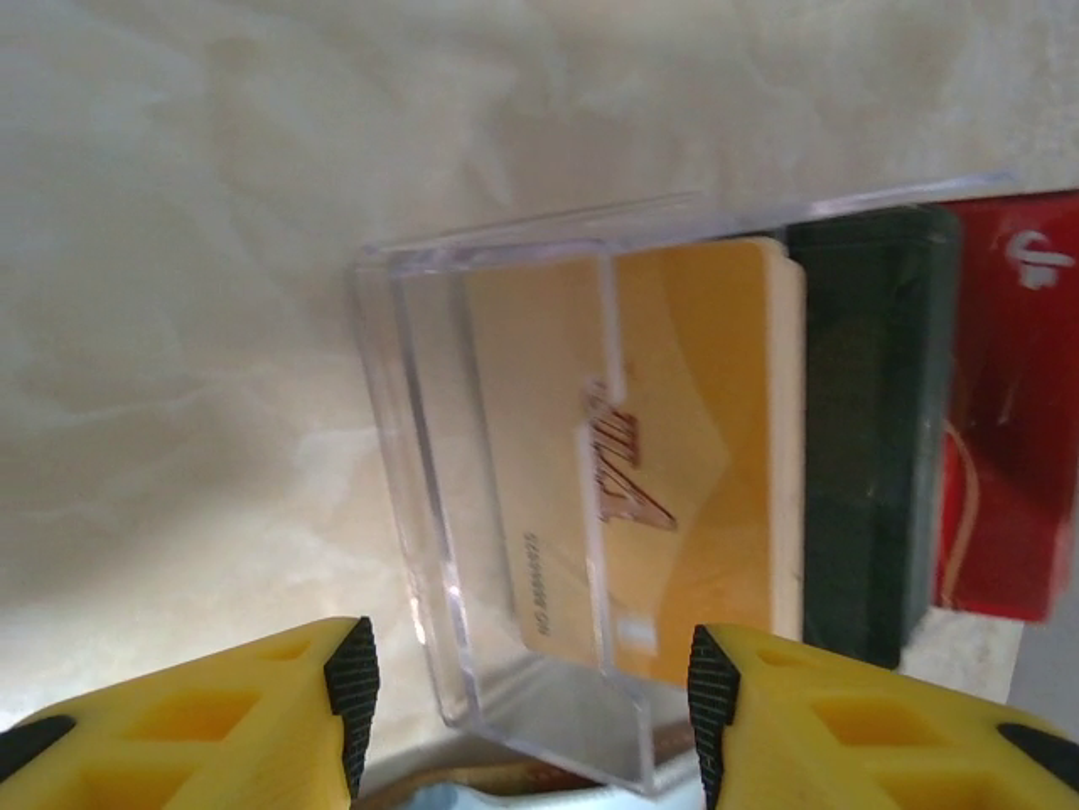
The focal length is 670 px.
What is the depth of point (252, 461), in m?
0.113
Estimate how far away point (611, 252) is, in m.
0.107
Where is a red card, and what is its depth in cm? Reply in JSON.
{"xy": [1012, 422], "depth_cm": 13.2}
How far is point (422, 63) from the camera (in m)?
0.119
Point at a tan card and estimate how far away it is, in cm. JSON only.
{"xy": [717, 422], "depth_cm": 10.8}
